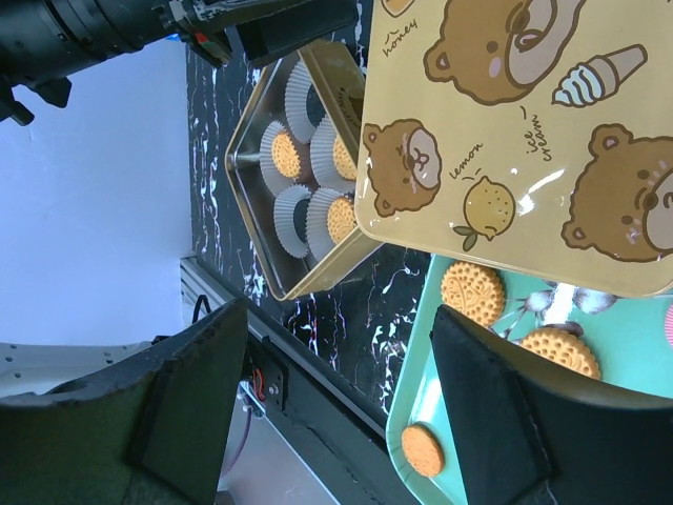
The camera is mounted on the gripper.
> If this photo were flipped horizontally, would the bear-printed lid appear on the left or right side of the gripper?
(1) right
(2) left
(2) left
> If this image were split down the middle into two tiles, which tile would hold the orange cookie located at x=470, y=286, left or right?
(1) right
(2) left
(1) right
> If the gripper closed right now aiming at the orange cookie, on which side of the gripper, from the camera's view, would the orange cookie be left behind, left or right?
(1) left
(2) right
(2) right
